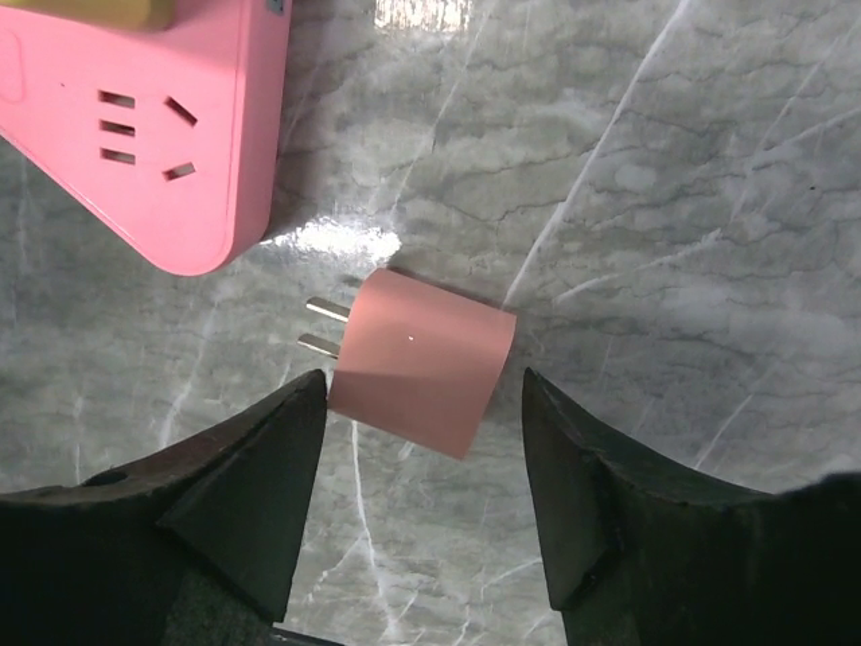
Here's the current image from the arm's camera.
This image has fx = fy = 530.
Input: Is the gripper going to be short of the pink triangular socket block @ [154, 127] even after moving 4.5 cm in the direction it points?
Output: No.
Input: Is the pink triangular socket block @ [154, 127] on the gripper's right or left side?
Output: Left.
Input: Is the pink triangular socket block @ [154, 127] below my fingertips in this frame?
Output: No.
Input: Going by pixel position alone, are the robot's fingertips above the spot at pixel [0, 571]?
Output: Yes.
